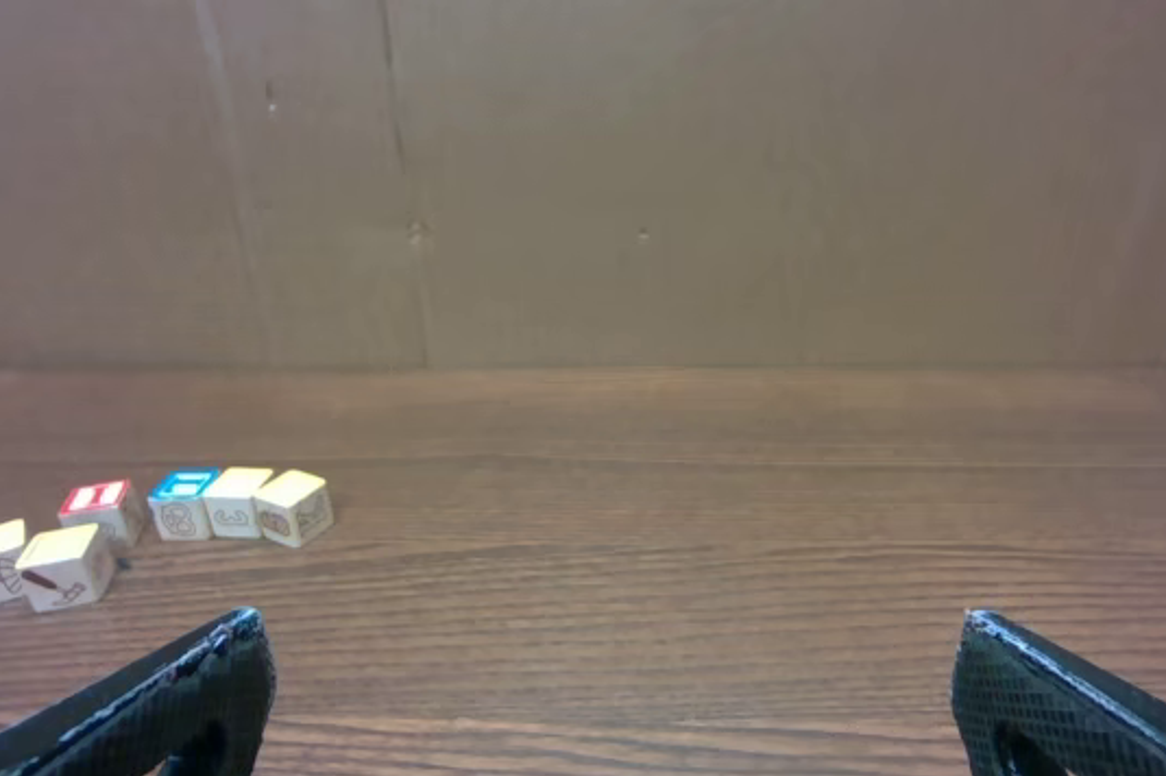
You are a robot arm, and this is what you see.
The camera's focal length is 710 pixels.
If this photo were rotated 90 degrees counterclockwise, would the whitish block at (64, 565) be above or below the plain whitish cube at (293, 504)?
below
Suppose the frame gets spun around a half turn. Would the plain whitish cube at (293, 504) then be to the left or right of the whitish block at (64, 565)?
left
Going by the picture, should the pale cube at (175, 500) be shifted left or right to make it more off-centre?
left
